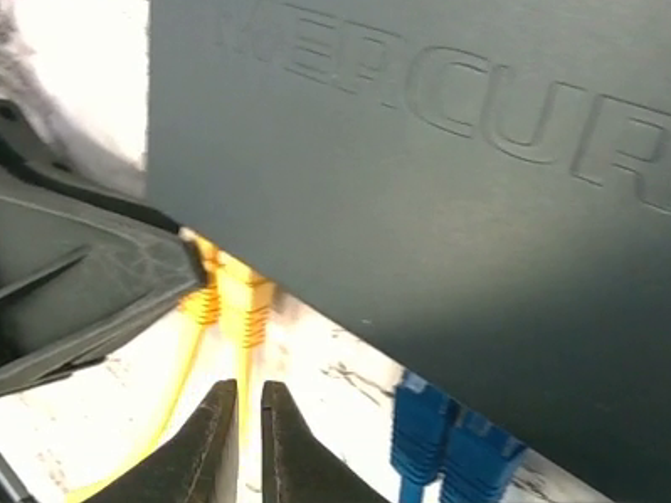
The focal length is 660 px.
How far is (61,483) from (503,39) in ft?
1.253

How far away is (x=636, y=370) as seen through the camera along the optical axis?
0.092 metres

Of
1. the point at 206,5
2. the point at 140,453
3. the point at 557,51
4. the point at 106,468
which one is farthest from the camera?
the point at 106,468

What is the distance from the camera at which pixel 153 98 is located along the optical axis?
0.498 ft

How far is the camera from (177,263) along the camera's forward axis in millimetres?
167

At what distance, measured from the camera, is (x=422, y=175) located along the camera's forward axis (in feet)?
0.348

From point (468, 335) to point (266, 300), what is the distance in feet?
0.248

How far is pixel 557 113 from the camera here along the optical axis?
0.090 metres

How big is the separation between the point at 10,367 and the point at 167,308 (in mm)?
47

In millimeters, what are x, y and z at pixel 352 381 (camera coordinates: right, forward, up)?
(4, 172, -34)

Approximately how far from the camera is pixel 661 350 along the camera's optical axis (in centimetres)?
8.9

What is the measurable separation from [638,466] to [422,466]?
5.3 centimetres

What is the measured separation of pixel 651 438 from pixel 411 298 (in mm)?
41

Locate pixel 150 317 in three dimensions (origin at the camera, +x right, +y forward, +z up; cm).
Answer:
(-5.2, 18.1, -1.8)

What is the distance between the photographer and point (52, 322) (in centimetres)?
18.3

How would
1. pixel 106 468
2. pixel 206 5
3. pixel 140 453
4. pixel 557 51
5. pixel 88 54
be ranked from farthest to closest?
pixel 106 468, pixel 140 453, pixel 88 54, pixel 206 5, pixel 557 51

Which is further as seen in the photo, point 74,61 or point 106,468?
point 106,468

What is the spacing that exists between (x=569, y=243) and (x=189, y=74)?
0.087m

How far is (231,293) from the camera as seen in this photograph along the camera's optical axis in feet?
0.565

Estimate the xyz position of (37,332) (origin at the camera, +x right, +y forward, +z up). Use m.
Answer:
(-0.088, 0.186, -0.024)

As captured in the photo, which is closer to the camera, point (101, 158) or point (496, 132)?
point (496, 132)

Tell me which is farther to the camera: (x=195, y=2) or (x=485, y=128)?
(x=195, y=2)

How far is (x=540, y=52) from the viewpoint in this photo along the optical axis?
8.9 centimetres
